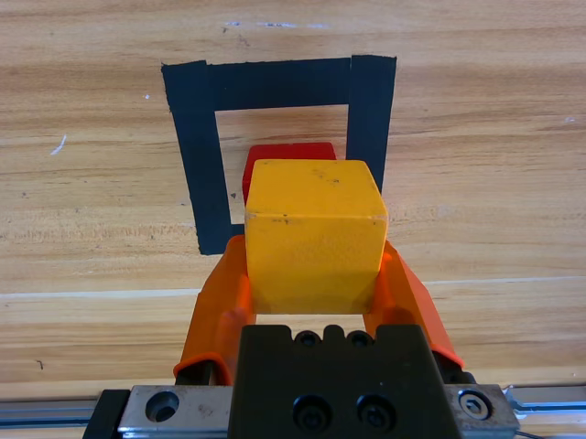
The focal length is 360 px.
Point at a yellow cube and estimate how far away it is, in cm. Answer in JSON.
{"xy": [316, 212], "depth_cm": 10.7}
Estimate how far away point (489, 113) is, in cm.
16.8
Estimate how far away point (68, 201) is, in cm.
19.2
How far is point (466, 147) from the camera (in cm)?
17.7
